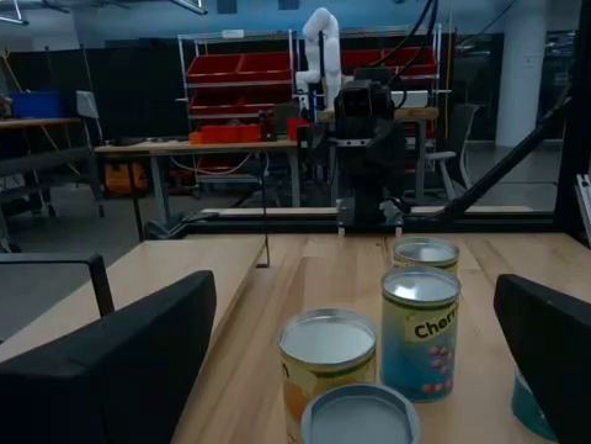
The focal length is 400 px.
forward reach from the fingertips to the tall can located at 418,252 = 253 mm
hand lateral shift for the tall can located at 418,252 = 74 mm to the right
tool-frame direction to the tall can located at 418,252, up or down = down
